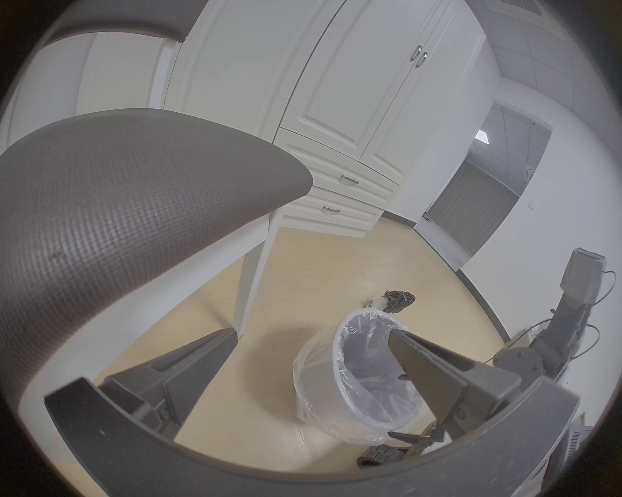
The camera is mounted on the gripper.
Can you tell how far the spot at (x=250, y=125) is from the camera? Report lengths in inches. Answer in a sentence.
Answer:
The estimated depth of the spot at (x=250, y=125) from the camera is 18.7 inches.
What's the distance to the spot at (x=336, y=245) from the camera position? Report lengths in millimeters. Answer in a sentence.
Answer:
Along the camera's viewing axis, the spot at (x=336, y=245) is 954 millimeters out.
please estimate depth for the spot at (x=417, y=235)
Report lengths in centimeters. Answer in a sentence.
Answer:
Looking through the camera, the spot at (x=417, y=235) is about 215.4 centimeters away.
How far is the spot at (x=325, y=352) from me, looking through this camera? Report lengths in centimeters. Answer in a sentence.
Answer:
The distance between the lens and the spot at (x=325, y=352) is 23.7 centimeters.
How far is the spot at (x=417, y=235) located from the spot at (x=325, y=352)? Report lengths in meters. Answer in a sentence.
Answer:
The spot at (x=417, y=235) and the spot at (x=325, y=352) sit about 2.463 meters from each other.
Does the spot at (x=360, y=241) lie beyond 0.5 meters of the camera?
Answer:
Yes
